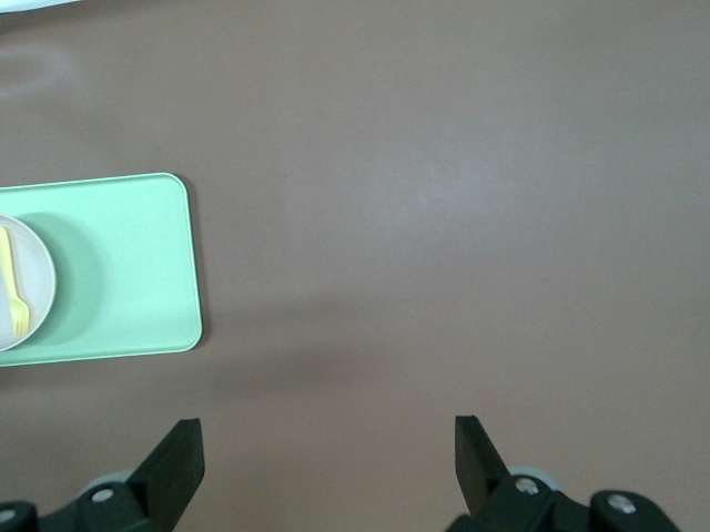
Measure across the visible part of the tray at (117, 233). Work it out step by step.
Physical size ≈ 26.4 cm
Edges: (87, 181), (102, 357)
Size in pixels = √((102 - 87)² + (357 - 181)²) = 177 px
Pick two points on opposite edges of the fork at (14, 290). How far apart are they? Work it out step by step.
Physical size ≈ 16.5 cm
Edges: (1, 226), (24, 334)
Size in pixels = √((24 - 1)² + (334 - 226)²) = 110 px
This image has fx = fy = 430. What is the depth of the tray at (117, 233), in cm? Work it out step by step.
Distance = focal length × physical size / size in pixels = 430 × 26.4 / 177 = 64.1 cm
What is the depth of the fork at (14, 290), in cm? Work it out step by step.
Distance = focal length × physical size / size in pixels = 430 × 16.5 / 110 = 64.5 cm
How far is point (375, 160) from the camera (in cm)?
62.0
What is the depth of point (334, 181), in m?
0.623
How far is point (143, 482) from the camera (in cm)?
11.3
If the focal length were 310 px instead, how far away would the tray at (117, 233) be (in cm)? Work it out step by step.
Distance = focal length × physical size / size in pixels = 310 × 26.4 / 177 = 46.2 cm
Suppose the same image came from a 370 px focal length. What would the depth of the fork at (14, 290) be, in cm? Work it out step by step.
Distance = focal length × physical size / size in pixels = 370 × 16.5 / 110 = 55.5 cm
